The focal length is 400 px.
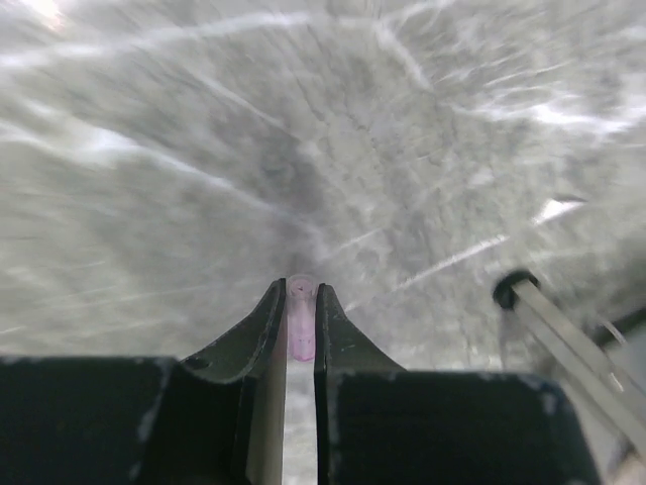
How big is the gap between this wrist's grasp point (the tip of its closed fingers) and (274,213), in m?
0.032

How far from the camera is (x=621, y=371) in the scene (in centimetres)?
15.3

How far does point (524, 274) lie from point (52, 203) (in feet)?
0.682

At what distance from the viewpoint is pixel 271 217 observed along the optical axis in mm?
152

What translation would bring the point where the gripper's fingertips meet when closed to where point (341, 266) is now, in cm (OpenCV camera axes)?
(1.5, -0.8, 2.5)

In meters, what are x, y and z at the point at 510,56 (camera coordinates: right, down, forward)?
(0.067, -0.067, 0.138)

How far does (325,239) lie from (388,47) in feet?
0.245

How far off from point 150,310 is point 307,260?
0.225 ft

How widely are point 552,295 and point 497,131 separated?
117 millimetres

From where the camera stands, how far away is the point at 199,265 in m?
0.157

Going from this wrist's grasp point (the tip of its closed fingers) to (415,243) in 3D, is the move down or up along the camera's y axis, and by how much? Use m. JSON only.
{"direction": "up", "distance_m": 0.019}

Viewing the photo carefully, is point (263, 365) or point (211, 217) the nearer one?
point (263, 365)

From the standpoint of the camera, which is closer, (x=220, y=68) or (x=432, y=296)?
(x=220, y=68)

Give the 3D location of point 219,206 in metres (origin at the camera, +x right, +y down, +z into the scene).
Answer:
(-0.037, -0.014, 0.145)

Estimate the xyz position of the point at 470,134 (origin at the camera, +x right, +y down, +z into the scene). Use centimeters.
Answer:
(5.8, -4.3, 15.2)

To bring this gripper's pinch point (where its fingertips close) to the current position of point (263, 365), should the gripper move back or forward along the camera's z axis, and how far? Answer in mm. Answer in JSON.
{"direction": "back", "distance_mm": 76}

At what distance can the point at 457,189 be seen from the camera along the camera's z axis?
0.165 m

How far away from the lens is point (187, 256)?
154 mm

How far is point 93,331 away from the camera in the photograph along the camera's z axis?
16.3 cm

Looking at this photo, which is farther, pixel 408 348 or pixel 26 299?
pixel 408 348

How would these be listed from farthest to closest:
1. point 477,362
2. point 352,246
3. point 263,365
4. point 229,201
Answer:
point 477,362
point 352,246
point 229,201
point 263,365

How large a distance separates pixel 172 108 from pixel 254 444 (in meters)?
0.102

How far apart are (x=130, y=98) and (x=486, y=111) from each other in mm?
123

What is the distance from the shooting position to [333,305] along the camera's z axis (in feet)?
0.384

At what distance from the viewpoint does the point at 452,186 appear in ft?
0.537

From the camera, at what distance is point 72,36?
107 millimetres

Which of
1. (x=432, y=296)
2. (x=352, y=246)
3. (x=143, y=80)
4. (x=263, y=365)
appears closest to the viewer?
(x=263, y=365)
